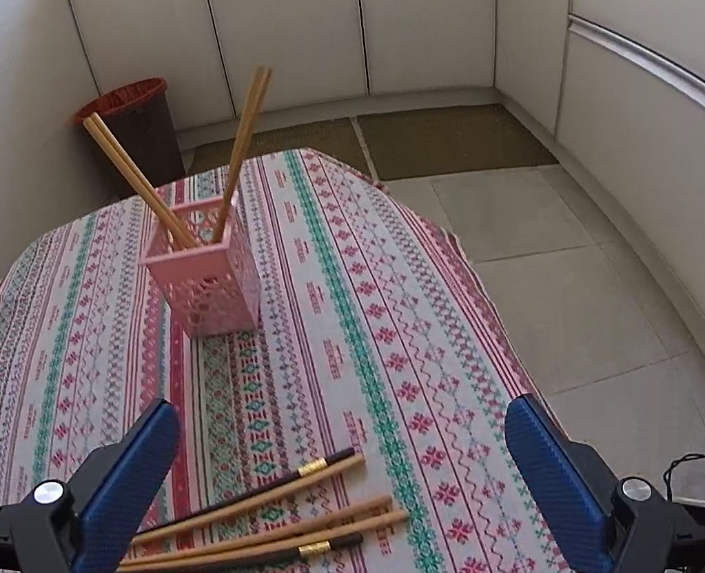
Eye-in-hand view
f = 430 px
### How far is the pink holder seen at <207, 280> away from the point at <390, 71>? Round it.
About 41 inches

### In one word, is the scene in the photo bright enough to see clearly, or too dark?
Bright

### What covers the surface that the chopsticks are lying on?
They are lying on a cloth with colorful patterned stripes.

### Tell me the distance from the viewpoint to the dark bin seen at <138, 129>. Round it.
About 35 inches

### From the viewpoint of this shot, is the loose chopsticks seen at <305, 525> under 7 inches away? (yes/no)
No

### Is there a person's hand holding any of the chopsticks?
No, no hand is holding any of the chopsticks.

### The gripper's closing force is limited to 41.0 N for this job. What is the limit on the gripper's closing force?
41.0 N

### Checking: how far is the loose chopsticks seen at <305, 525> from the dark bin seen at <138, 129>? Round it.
About 38 inches

